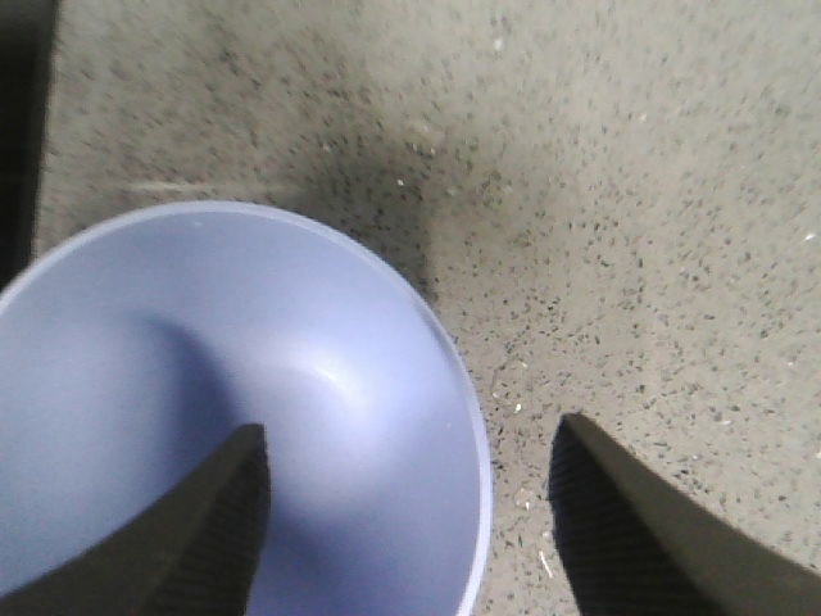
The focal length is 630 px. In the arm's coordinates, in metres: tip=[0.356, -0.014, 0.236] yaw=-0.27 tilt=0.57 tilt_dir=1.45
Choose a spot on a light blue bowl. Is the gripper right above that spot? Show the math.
Light blue bowl: at (186, 321)
Where the gripper would land: (441, 450)
Error right in the picture ≈ -0.086 m
Error up in the picture ≈ 0.046 m
Picture right, in the arm's axes = (cos(yaw), sin(yaw)) = (cos(-0.27), sin(-0.27)) = (0.964, -0.267)
Picture up, in the arm's axes = (-sin(yaw), cos(yaw)) = (0.267, 0.964)
Move = error right × picture right + error up × picture up = -0.086 × (0.964, -0.267) + 0.046 × (0.267, 0.964) = (-0.071, 0.067) m
Target = tip + move = (0.356, -0.014) + (-0.071, 0.067) = (0.285, 0.053) m
Length of the move = √((-0.071)² + 0.067²) = 0.098 m
Lined up (within 0.02 m)? 0.098 ≥ 0.02, so no
